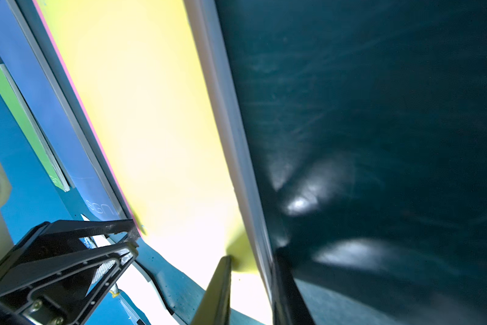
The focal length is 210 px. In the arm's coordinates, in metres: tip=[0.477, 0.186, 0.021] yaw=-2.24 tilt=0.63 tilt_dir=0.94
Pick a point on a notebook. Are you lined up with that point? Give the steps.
Notebook: at (147, 109)
Spot straight below the gripper: (249, 267)
Gap right in the picture: about -0.049 m
Gap up in the picture: about 0.066 m
Picture right, in the arm's axes = (cos(yaw), sin(yaw)) = (cos(-2.24), sin(-2.24)) = (-0.620, -0.784)
Picture up, in the arm's axes = (-sin(yaw), cos(yaw)) = (0.784, -0.620)
Move = gap right * picture right + gap up * picture up = -0.049 * (-0.620, -0.784) + 0.066 * (0.784, -0.620) = (0.082, -0.003) m
New position = tip + move = (0.477, 0.186) + (0.082, -0.003) = (0.559, 0.183) m
Distance to move = sqrt(0.082^2 + (-0.003)^2) = 0.082 m
Lined up (within 0.02 m)? 0.082 >= 0.02, so no
